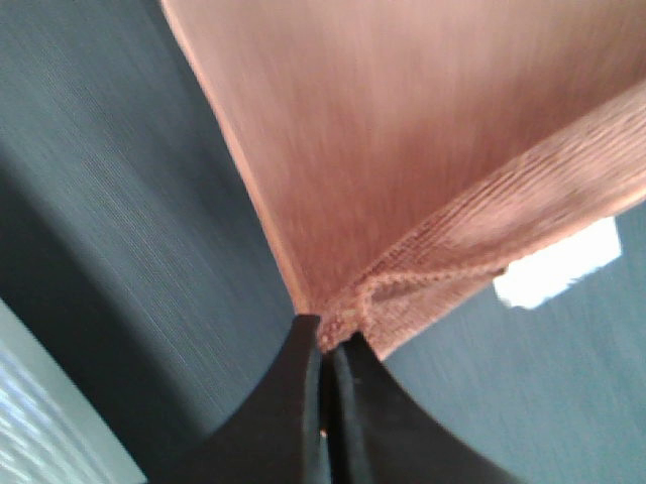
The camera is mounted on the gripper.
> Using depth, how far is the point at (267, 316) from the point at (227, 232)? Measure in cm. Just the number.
4.9
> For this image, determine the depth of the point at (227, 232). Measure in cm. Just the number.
25.3
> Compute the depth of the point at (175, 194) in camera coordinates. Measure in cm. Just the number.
24.9
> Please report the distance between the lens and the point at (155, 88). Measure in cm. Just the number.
24.2
